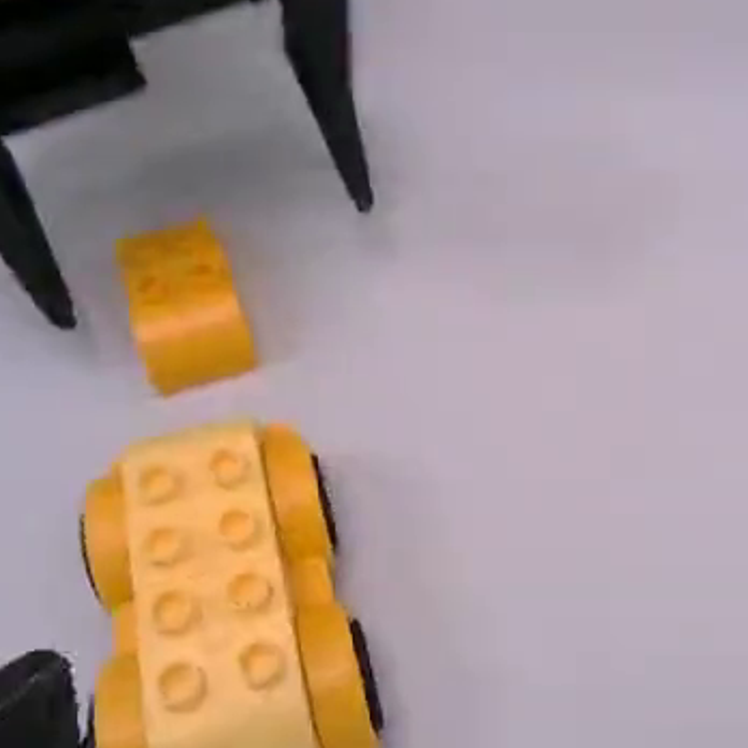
Relative to the gripper, the studded yellow block at (194, 338) is on the left.
Only counting the approach direction, the studded yellow block at (194, 338) is forward of the fingertip plane by 16.1 centimetres.
